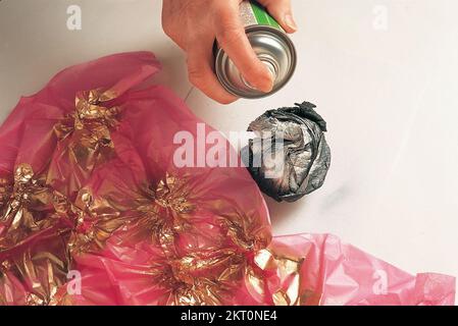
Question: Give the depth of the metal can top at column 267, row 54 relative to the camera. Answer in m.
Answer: It's roughly 0.623 m from the lens.

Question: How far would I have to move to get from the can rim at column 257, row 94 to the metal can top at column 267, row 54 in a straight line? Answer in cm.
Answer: Just about 3.5 cm.

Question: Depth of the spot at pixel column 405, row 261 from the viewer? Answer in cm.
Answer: Approximately 71.6 cm.

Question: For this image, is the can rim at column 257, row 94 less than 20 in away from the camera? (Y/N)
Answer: N

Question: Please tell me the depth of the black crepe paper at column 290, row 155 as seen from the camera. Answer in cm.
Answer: 68.4 cm from the camera.

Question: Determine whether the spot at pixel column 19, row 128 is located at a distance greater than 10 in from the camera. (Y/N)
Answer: Y

